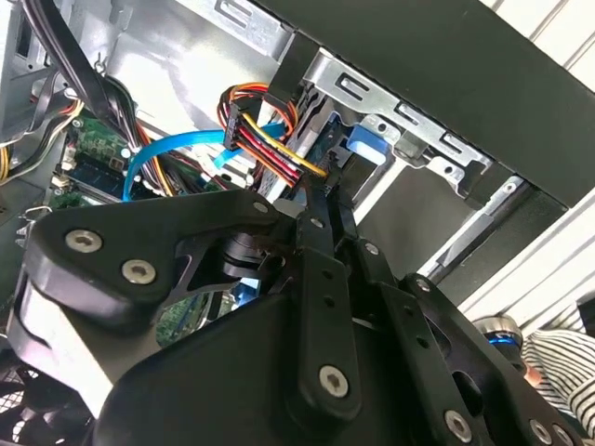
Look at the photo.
Prompt: How far from the spot at (40, 209) is the spot at (491, 392)? [cm]
Response: 35.6 cm

Prompt: Guess how far the spot at (40, 209) is from the lens. [cm]
Response: 31.6 cm

Prompt: Which one is more in the foreground, the spot at (491, 392) or the spot at (310, 102)?
Response: the spot at (491, 392)

Prompt: What's the distance to the spot at (33, 246) from the camera position? [cm]
Response: 6.6 cm

Prompt: Estimate the true distance between the spot at (251, 120) and the spot at (170, 99). [cm]
Response: 18.4 cm

Prompt: How far would I have to move to get from the spot at (99, 306) to the spot at (310, 102) in a straight line? [cm]
Response: 16.7 cm

